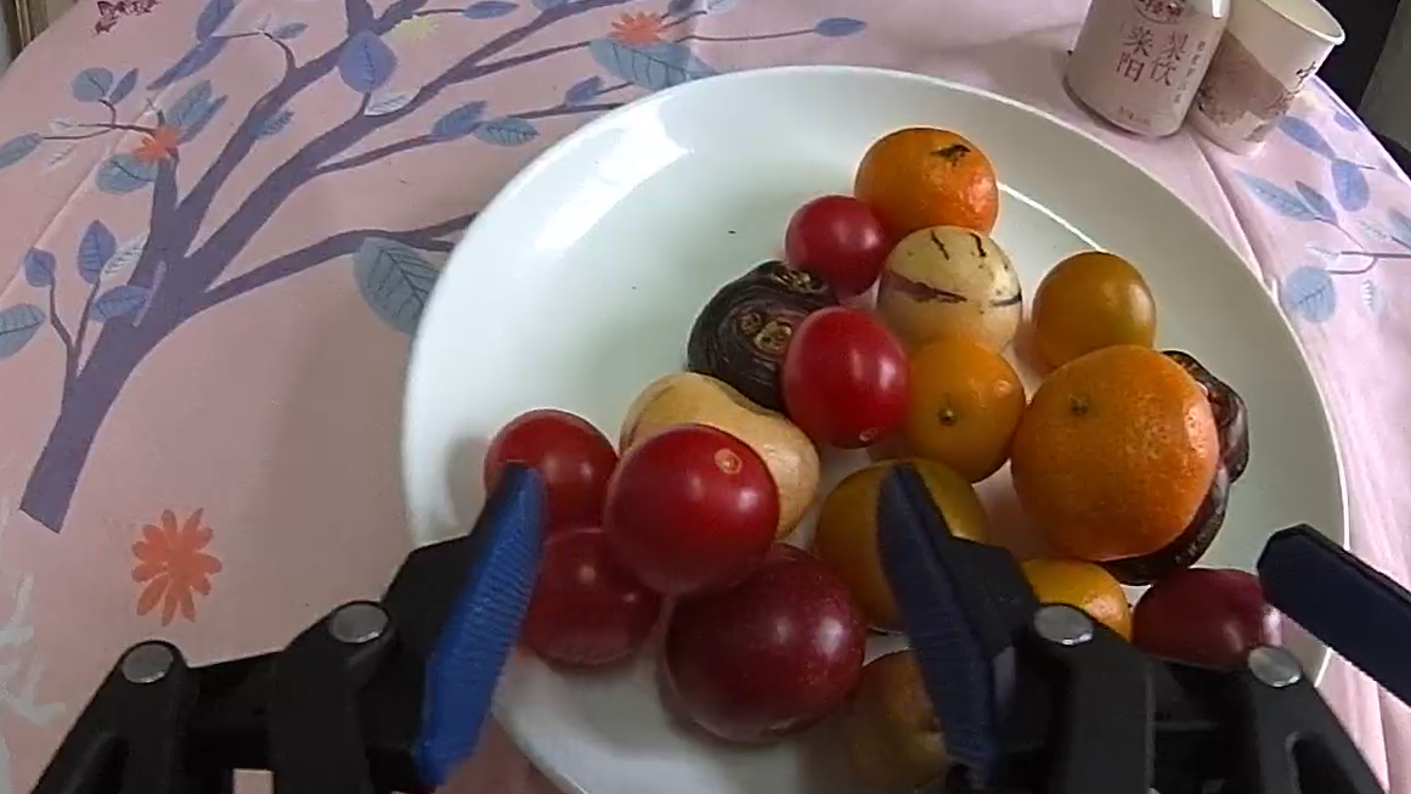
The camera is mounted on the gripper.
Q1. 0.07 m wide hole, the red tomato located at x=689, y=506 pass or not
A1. yes

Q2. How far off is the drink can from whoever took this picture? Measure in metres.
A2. 0.261 m

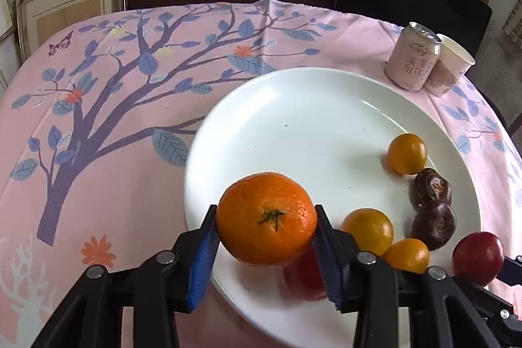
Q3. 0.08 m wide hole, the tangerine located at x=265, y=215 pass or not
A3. yes

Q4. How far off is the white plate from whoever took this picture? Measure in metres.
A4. 0.228 m

